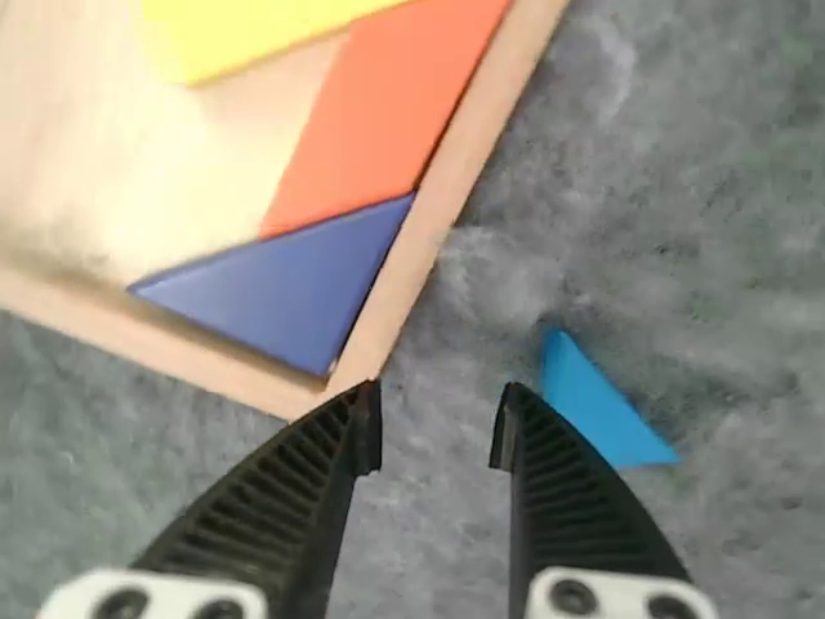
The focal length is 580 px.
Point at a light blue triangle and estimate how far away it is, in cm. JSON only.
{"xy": [593, 405], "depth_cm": 14.1}
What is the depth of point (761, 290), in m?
0.141
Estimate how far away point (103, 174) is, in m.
0.129
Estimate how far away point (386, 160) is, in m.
0.122
